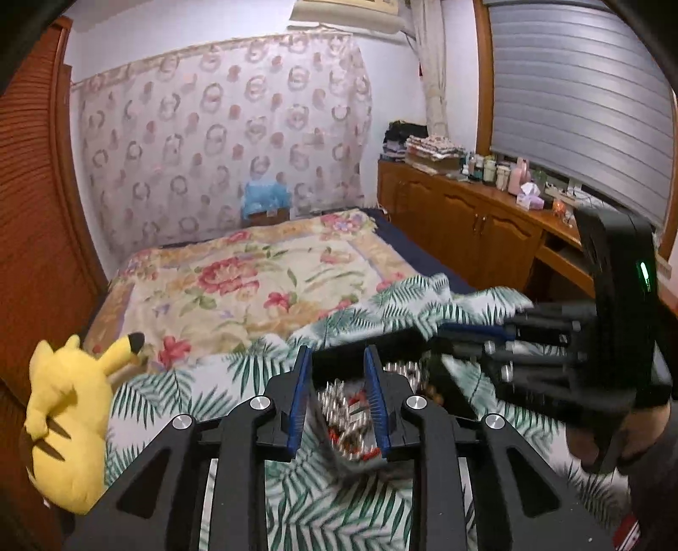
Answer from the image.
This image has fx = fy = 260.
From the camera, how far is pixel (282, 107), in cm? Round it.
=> 155 cm or so.
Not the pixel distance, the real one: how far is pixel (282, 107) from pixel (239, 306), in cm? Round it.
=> Just about 156 cm.
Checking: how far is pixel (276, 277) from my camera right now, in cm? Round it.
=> Close to 97 cm.
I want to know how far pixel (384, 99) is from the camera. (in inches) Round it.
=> Looks like 69 in.
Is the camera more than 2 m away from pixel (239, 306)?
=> No
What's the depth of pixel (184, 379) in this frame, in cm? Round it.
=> I'd say 27 cm.
